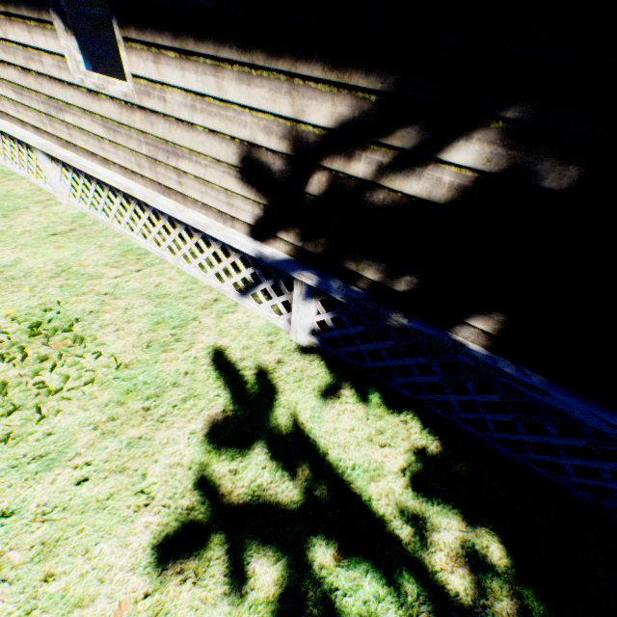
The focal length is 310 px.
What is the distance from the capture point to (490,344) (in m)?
2.16

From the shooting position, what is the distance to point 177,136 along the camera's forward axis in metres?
2.81

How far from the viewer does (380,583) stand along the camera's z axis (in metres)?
2.05

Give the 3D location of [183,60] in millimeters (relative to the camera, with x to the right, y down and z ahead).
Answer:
(-945, -1878, 2334)

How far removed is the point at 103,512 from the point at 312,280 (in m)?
2.31

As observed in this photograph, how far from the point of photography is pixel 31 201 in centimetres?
521

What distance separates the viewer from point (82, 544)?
2064 millimetres

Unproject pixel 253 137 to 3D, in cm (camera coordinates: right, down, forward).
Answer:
(-42, -130, 235)

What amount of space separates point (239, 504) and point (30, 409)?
6.65 ft

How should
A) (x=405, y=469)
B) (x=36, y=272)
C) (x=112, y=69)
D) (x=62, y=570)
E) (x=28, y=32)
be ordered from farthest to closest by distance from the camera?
(x=112, y=69), (x=36, y=272), (x=28, y=32), (x=405, y=469), (x=62, y=570)

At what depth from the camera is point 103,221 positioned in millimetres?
4879

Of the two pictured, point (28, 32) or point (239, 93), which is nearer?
point (239, 93)

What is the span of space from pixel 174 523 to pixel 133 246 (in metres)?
3.77

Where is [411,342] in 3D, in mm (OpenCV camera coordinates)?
(885, 295, 2658)

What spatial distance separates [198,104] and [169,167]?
0.85 metres

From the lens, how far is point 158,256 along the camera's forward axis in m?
4.43

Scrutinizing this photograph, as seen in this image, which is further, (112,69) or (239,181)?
(112,69)

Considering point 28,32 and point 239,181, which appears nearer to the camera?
point 239,181

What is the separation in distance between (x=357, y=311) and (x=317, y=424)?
1094 mm

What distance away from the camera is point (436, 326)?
2326 mm

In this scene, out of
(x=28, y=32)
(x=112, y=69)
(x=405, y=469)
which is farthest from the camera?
(x=112, y=69)

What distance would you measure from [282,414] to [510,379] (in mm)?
1851

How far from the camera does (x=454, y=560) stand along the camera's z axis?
7.16 ft
